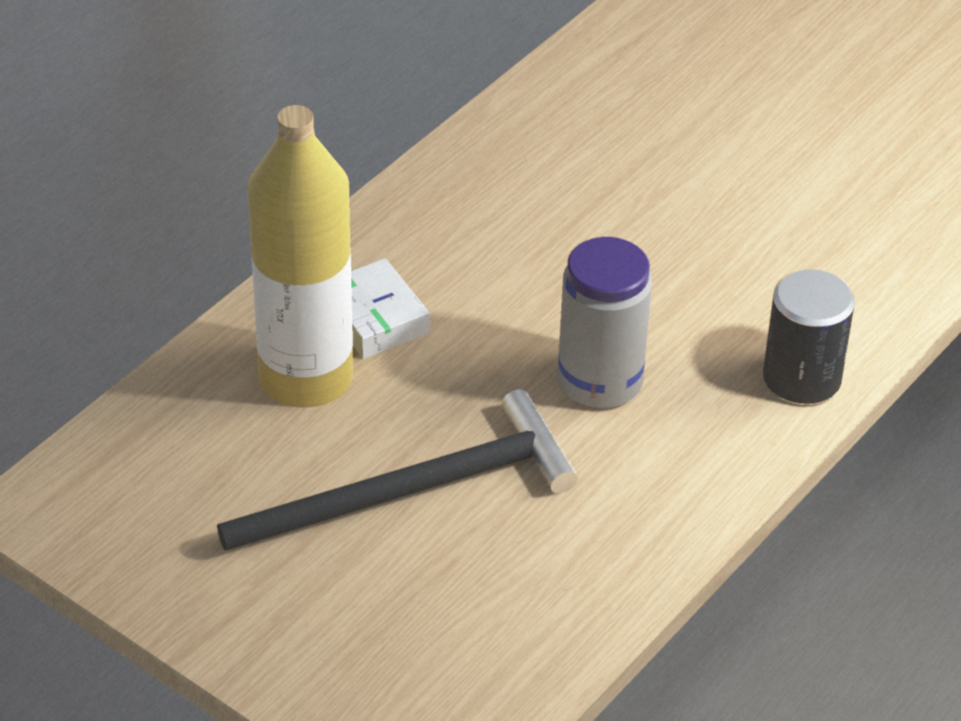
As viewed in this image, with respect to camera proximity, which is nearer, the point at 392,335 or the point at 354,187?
the point at 392,335

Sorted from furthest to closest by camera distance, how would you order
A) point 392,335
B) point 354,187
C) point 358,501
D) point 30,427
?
point 354,187 > point 30,427 > point 392,335 > point 358,501

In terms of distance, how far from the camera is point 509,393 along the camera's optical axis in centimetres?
240.2

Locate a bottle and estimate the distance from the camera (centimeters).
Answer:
(301, 267), 229.4 centimeters

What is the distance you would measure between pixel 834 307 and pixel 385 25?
1786mm

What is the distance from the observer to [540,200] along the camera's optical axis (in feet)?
8.62

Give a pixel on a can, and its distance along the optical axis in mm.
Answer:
(808, 336), 2366 mm

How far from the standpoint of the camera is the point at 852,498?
3.36 metres

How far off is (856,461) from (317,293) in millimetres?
1270

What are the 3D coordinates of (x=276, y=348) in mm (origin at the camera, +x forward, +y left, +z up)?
(2374, 184, 11)

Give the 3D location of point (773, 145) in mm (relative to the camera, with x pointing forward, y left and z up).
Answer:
(2693, -300, 220)

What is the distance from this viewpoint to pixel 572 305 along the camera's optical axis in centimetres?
234.8

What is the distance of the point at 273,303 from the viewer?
7.657 feet

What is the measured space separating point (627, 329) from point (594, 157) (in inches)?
14.55

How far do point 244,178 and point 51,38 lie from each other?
17.53 inches

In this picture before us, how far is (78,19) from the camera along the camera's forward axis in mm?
4025

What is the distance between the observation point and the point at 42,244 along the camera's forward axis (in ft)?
12.03

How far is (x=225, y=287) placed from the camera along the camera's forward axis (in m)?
3.61

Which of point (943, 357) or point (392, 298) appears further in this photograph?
point (943, 357)
